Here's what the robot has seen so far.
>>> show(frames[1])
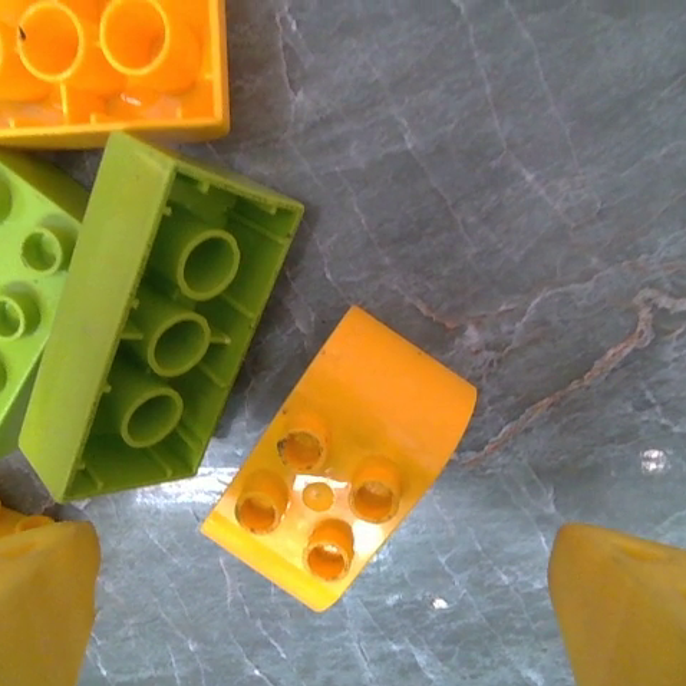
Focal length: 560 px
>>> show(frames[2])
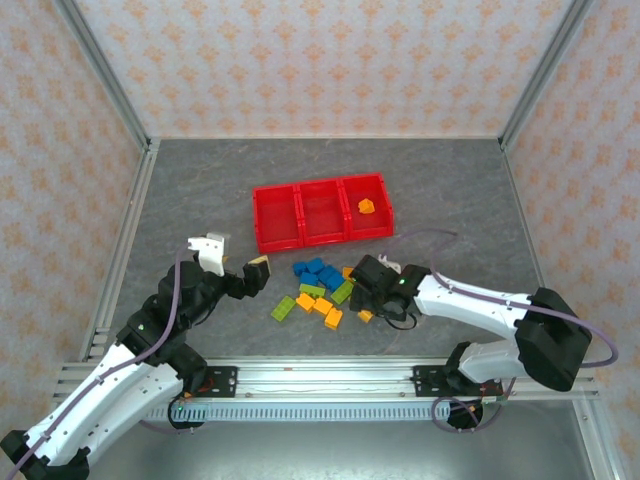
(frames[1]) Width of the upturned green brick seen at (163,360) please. 1.4 in
